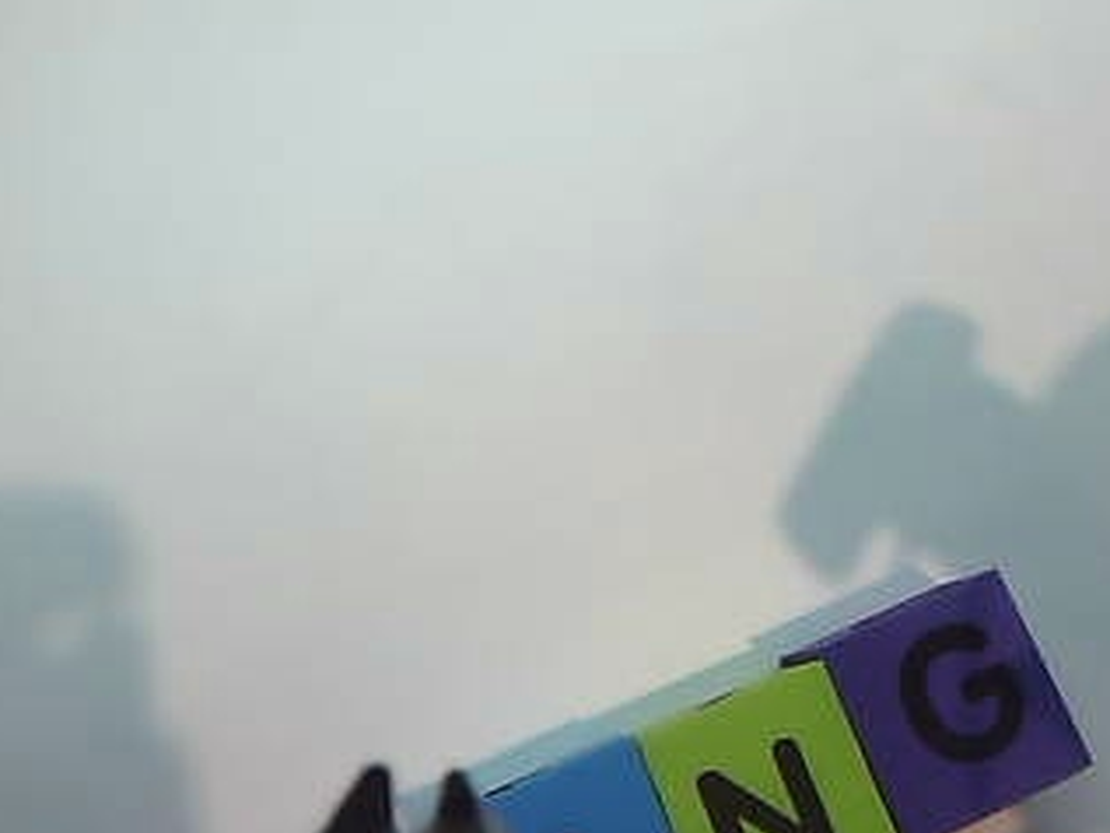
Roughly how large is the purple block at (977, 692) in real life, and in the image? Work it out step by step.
Actual span ~ 4.9 cm
Edges: (865, 748), (1040, 661)
Span in the image = sqrt((1040 - 865)**2 + (748 - 661)**2) = 195 px
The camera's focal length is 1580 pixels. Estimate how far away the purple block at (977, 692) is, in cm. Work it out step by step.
Depth = focal length * actual span / span in the image = 1580 * 4.9 / 195 = 39.7 cm
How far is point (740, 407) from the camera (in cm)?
45.8
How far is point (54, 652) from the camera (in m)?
0.427
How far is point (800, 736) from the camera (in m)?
0.382
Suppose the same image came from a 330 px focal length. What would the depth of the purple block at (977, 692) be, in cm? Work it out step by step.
Depth = focal length * actual span / span in the image = 330 * 4.9 / 195 = 8.3 cm
